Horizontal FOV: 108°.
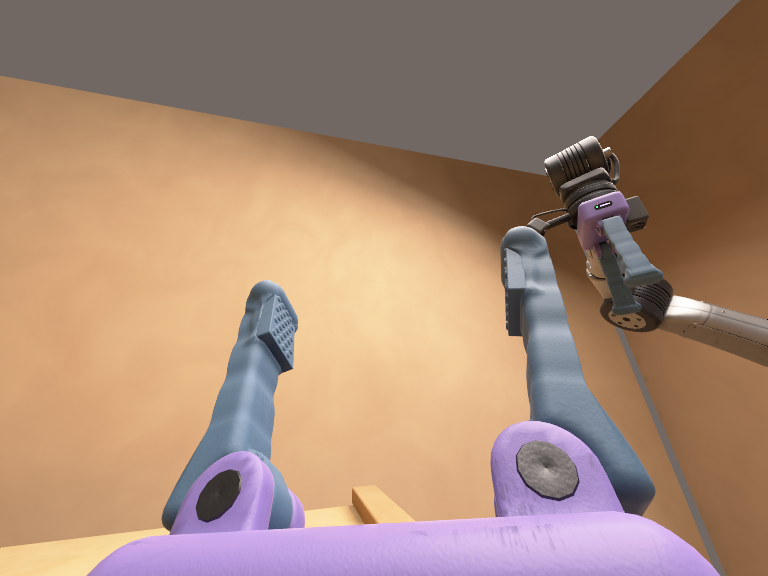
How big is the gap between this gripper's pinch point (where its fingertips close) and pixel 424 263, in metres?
1.670

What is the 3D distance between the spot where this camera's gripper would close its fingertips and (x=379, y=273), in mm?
1536

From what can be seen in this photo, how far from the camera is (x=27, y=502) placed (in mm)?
956

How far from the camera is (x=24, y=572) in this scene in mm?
490

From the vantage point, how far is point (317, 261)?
1605 mm

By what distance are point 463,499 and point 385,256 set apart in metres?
1.282

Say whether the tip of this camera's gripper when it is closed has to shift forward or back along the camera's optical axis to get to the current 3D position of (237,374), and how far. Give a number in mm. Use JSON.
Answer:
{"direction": "back", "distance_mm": 42}

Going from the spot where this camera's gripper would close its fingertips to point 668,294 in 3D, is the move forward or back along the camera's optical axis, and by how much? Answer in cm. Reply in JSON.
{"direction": "forward", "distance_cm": 39.1}

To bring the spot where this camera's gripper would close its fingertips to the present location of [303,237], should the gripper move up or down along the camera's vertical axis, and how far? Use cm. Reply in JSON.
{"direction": "up", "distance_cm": 29.1}

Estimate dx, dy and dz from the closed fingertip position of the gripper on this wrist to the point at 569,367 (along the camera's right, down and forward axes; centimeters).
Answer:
(4.0, 2.2, -7.0)

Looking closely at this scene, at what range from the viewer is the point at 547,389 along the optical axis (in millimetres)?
62

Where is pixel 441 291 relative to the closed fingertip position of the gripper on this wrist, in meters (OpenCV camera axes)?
(0.348, 0.025, 1.584)

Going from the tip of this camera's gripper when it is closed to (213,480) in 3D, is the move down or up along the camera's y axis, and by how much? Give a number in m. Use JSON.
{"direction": "down", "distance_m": 0.045}

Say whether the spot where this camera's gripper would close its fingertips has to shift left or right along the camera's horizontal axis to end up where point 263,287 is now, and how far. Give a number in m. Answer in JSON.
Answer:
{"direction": "left", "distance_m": 0.057}

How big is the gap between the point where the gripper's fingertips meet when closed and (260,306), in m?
0.059

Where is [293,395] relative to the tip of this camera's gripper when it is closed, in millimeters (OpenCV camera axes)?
(-415, 493, 1150)

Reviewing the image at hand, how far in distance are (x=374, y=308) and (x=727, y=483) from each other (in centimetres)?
198.4

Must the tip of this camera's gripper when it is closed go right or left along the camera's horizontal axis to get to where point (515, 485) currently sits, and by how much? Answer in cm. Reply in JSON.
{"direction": "right", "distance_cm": 2.0}

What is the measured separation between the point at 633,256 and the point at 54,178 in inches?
91.69

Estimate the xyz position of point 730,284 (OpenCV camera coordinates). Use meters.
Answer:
(1.779, -0.018, 1.450)
